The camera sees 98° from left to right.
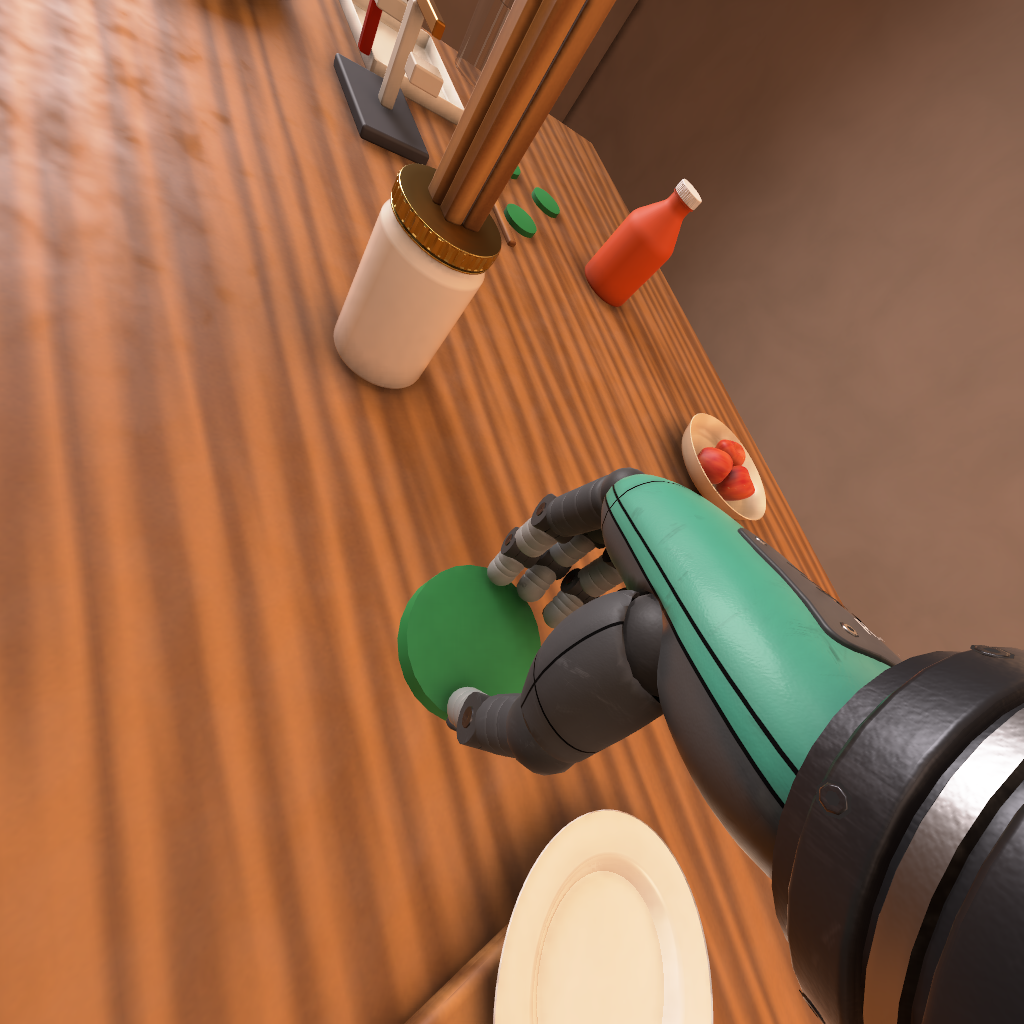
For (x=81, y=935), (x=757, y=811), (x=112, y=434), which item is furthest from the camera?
(x=112, y=434)

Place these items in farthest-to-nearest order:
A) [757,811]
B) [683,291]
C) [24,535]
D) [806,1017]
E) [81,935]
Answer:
1. [683,291]
2. [806,1017]
3. [24,535]
4. [81,935]
5. [757,811]

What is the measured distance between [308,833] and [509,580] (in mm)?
239

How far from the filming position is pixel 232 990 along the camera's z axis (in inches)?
9.59

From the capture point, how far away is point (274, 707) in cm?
30.7

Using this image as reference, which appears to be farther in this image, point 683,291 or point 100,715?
point 683,291

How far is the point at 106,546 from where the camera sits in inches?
11.41

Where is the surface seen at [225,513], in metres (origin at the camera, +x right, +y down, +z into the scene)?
(-0.220, 0.001, 0.338)

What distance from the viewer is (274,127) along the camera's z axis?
546 mm

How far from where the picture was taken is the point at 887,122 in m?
1.842

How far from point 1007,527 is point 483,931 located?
242.3 cm

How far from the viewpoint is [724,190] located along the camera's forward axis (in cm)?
233.6

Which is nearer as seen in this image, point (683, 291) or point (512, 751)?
point (512, 751)

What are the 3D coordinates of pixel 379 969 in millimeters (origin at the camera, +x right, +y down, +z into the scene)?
(-85, 294, 282)

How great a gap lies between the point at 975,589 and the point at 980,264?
1282mm

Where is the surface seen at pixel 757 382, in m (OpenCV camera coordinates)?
(1.298, -0.684, 2.326)

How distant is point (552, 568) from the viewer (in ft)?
0.682

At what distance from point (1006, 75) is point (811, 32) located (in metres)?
0.832

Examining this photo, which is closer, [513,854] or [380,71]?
[513,854]

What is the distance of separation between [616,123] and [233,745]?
366.2 centimetres

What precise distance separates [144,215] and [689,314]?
8.833 feet

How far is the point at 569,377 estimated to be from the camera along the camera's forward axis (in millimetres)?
704

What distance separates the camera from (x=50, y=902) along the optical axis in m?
0.221
